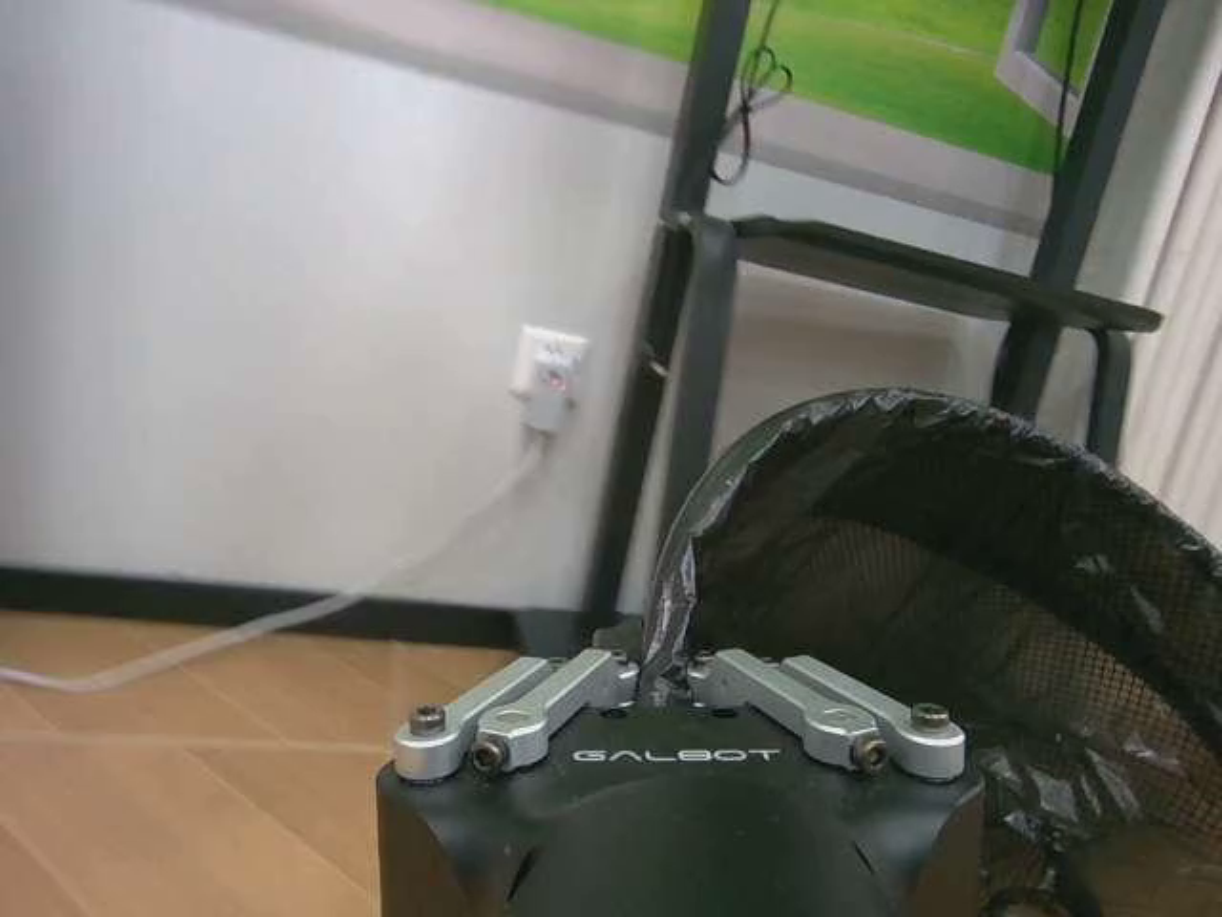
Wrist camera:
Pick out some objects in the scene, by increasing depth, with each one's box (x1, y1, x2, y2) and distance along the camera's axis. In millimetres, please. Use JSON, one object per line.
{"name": "black metal stand", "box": [582, 0, 1165, 629], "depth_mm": 815}
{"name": "black cable", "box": [710, 0, 792, 185], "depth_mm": 922}
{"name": "white power adapter", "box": [510, 327, 588, 436], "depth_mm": 933}
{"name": "white wall socket", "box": [510, 325, 590, 397], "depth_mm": 937}
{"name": "display screen", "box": [487, 0, 1111, 174], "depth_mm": 992}

